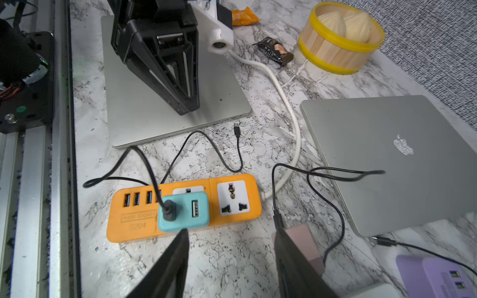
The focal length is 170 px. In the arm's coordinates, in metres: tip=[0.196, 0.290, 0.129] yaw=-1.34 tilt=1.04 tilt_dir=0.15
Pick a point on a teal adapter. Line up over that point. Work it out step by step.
Teal adapter: at (183, 211)
Where the gripper would land: (219, 250)
Offset right in the picture ~ -0.036 m
Offset up in the picture ~ 0.022 m
Picture right, in the arm's axes = (cos(yaw), sin(yaw)) = (cos(-1.34), sin(-1.34)) = (0.229, -0.973)
Picture up, in the arm's axes = (-sin(yaw), cos(yaw)) = (0.973, 0.229)
Move = offset right * picture right + offset up * picture up = -0.036 * (0.229, -0.973) + 0.022 * (0.973, 0.229) = (0.013, 0.040) m
Goal = tip + move = (0.196, 0.290) + (0.013, 0.040) = (0.209, 0.330) m
Distance to move = sqrt(0.013**2 + 0.040**2) = 0.042 m
Lined up before moving (within 0.02 m)? 0.042 >= 0.02, so no
